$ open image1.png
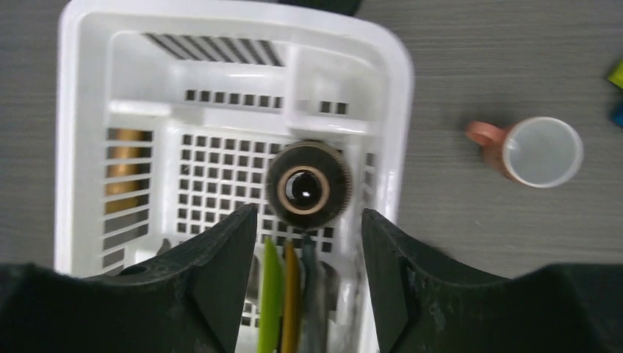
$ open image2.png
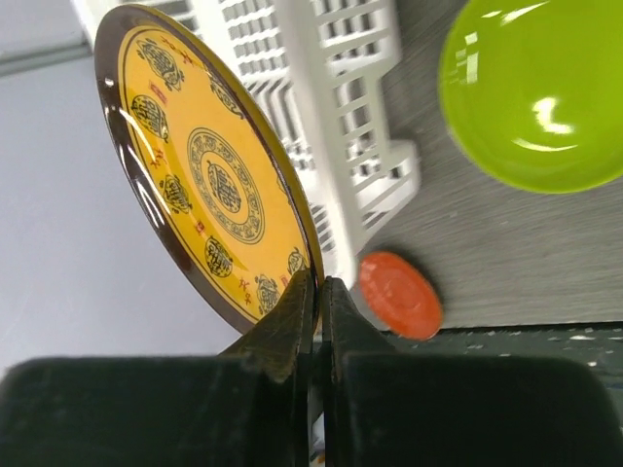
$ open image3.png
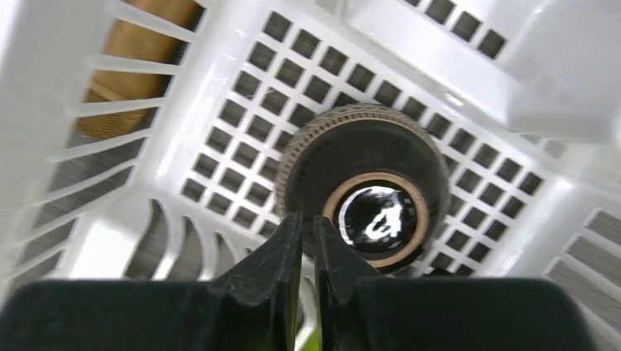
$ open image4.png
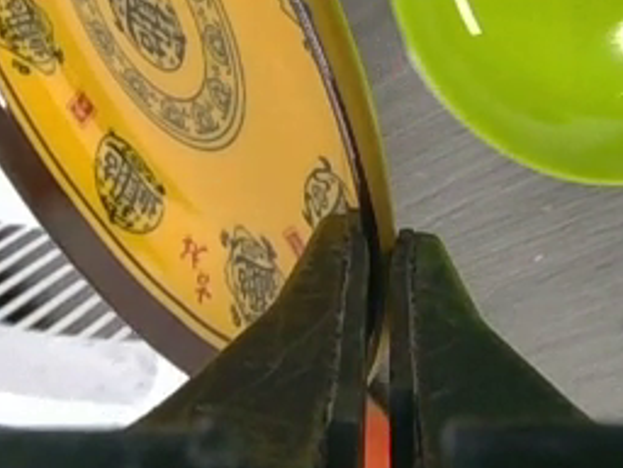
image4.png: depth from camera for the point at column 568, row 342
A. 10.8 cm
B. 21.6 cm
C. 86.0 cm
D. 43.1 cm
D

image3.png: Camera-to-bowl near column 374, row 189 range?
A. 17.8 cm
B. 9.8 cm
A

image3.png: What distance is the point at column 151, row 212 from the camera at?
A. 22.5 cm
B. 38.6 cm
A

